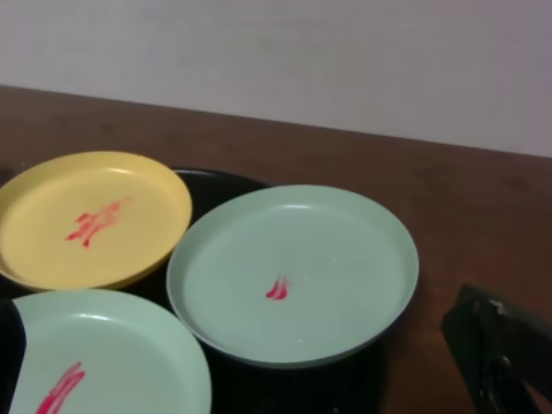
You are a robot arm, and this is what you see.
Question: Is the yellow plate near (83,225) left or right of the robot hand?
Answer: Confirmed: left.

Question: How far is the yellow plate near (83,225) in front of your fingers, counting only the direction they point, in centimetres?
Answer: 26.7 centimetres more.

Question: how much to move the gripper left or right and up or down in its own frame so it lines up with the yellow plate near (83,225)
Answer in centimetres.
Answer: You'd move 12.9 centimetres to the left and 13.9 centimetres down.

